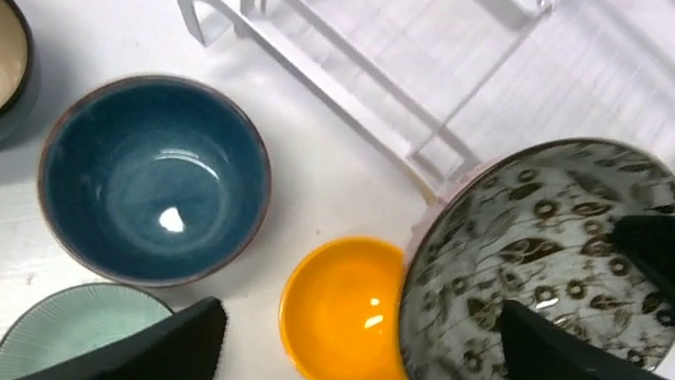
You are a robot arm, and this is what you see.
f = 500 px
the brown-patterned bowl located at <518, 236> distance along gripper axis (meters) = 0.061
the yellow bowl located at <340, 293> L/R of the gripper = left
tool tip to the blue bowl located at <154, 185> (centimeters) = 28.2
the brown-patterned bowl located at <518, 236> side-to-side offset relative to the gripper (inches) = 2.6 right
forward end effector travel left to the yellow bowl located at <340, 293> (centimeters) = 13.4
